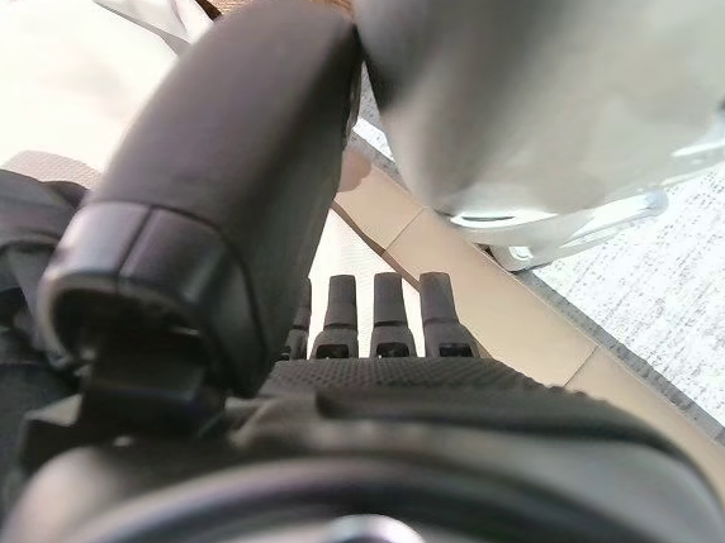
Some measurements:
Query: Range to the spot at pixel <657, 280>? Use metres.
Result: approx. 0.594 metres
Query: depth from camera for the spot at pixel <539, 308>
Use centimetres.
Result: approx. 44.0 centimetres
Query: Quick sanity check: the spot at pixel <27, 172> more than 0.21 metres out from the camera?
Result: yes
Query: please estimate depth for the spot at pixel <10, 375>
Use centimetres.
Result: approx. 20.4 centimetres
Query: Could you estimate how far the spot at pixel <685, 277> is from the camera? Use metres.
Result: approx. 0.586 metres
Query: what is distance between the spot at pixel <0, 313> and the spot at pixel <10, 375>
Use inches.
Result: approx. 1.7 inches
